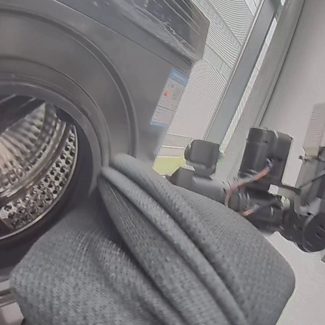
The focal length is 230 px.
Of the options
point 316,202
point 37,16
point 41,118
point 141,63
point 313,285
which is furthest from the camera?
point 313,285

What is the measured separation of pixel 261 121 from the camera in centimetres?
221.9

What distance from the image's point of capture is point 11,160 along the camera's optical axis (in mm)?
542

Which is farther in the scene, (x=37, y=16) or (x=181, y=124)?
(x=181, y=124)

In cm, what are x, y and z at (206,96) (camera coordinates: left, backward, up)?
(-35.3, -179.6, 52.9)

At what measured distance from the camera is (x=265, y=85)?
6.641 ft

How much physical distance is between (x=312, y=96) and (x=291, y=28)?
0.726 metres

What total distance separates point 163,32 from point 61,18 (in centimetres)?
16.4

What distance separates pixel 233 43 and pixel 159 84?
5.538 ft

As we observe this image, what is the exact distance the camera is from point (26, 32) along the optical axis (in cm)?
20.0

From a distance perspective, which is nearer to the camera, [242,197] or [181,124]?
[242,197]

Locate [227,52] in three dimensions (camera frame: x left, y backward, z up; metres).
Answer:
(-0.525, -1.713, 0.894)

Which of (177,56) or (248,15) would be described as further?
(248,15)

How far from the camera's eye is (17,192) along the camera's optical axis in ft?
1.857

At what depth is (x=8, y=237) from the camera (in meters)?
0.381

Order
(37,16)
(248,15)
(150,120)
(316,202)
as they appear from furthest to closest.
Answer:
(248,15) > (150,120) > (316,202) > (37,16)

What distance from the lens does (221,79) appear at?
1847mm

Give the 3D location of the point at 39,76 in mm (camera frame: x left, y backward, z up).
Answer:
(144, -239, 98)

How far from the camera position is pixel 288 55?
6.656 ft

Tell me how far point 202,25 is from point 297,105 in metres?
2.102

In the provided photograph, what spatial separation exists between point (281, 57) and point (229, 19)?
837mm

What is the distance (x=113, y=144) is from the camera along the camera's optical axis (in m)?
0.388

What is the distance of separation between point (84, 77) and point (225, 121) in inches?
76.23
